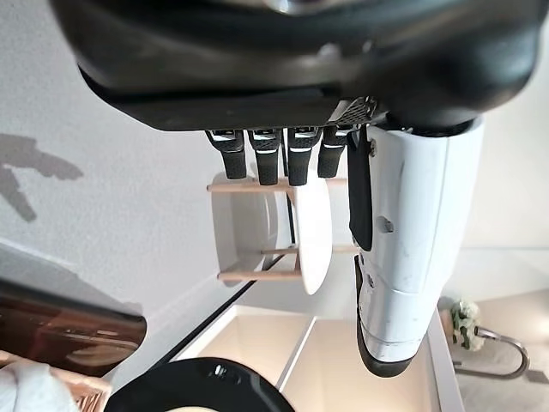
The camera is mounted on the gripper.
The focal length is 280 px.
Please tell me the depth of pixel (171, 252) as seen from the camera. Depth: 81.2 centimetres.
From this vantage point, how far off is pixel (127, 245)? I'd say 68.3 centimetres.
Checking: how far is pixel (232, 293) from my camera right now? Roughly 107.3 centimetres from the viewpoint.
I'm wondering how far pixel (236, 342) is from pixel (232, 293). I get 18.4 centimetres.
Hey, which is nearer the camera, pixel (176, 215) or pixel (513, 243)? That's pixel (176, 215).
